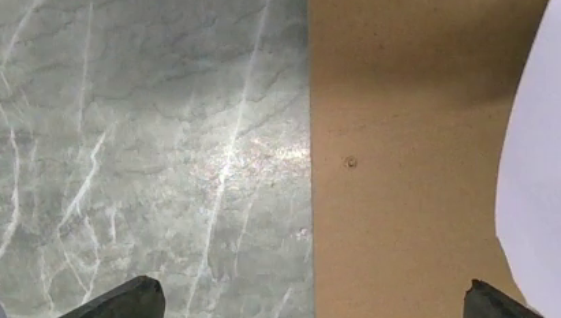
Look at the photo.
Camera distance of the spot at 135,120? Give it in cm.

about 20.6cm

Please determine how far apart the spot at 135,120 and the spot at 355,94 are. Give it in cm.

about 7.5cm

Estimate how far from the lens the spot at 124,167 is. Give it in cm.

about 21.4cm

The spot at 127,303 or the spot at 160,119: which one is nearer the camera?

the spot at 127,303

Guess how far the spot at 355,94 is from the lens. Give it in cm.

about 19.7cm

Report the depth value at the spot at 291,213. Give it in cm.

about 21.8cm

